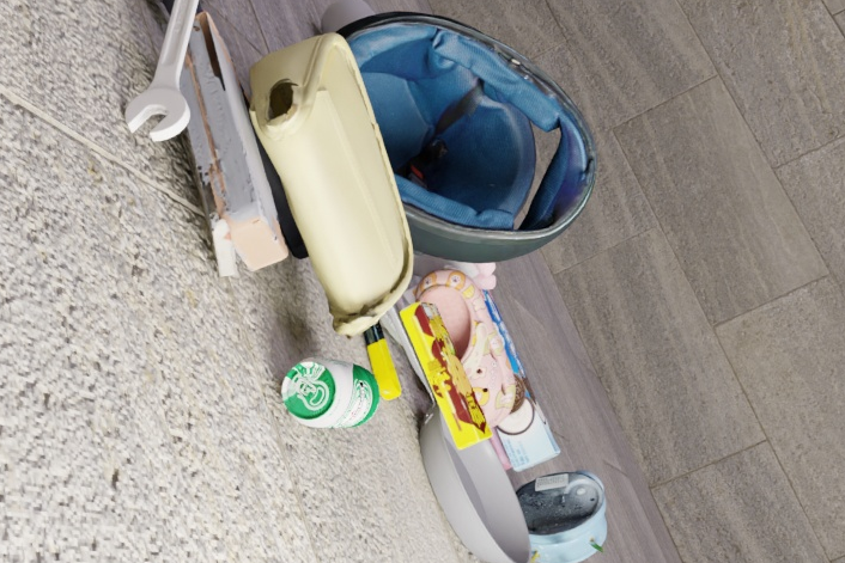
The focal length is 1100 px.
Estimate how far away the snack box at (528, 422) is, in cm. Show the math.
Endpoints: (484, 295), (555, 458)
Physical size ≈ 21.6 cm
Size in the image = √((555 - 484)² + (458 - 295)²) = 178 px
Distance from the camera = focal length × physical size / size in the image = 1100 × 21.6 / 178 = 133.5 cm
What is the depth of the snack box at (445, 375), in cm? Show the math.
Endpoints: (413, 302), (476, 444)
Physical size ≈ 15.4 cm
Size in the image = √((476 - 413)² + (444 - 302)²) = 155 px
Distance from the camera = focal length × physical size / size in the image = 1100 × 15.4 / 155 = 109.3 cm
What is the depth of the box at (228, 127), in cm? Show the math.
Endpoints: (198, 12), (261, 269)
Physical size ≈ 20.4 cm
Size in the image = √((261 - 198)² + (269 - 12)²) = 265 px
Distance from the camera = focal length × physical size / size in the image = 1100 × 20.4 / 265 = 84.7 cm
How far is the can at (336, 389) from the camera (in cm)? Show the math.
Endpoints: (281, 394), (379, 394)
Physical size ≈ 7.7 cm
Size in the image = 379 - 281 = 98 px
Distance from the camera = focal length × physical size / size in the image = 1100 × 7.7 / 98 = 86.4 cm
